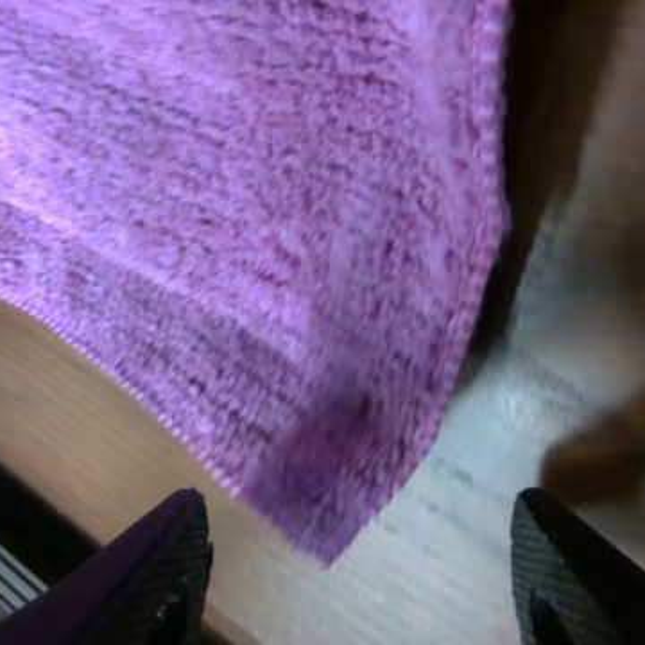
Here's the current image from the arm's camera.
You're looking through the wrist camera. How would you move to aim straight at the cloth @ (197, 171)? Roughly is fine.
27 mm left; 53 mm up

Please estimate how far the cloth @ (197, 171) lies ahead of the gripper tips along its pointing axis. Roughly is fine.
around 30 mm

